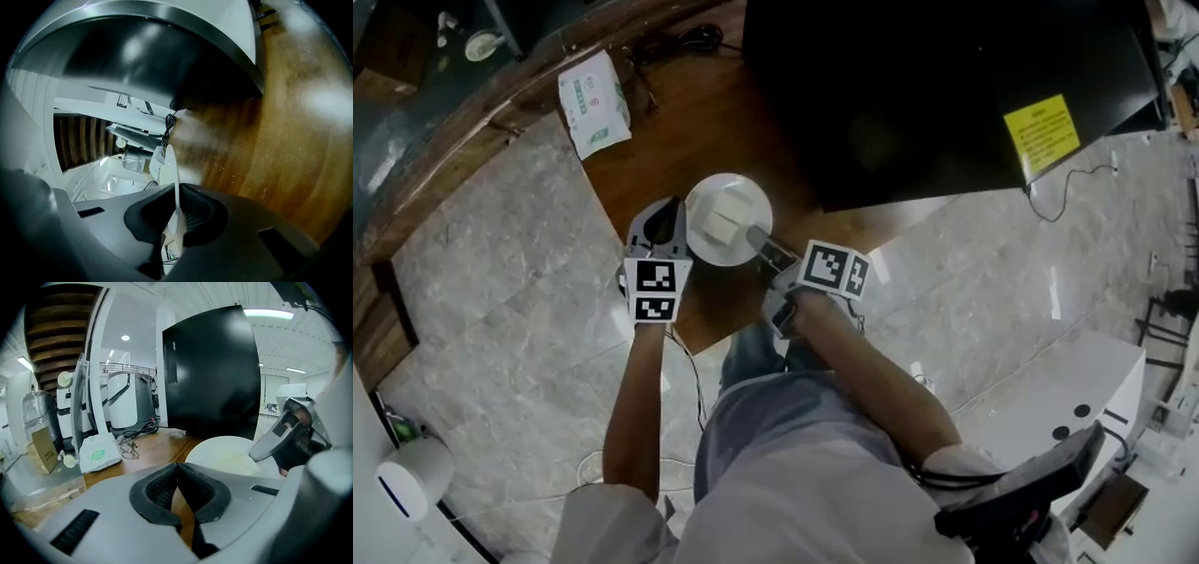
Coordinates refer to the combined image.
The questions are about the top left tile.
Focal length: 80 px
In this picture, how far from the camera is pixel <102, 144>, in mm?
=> Roughly 2419 mm from the viewpoint.
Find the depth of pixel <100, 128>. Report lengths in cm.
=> 225.5 cm.
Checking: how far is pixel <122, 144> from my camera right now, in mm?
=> Pixel <122, 144> sits about 1089 mm away.
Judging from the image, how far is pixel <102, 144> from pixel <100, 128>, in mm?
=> Approximately 556 mm.
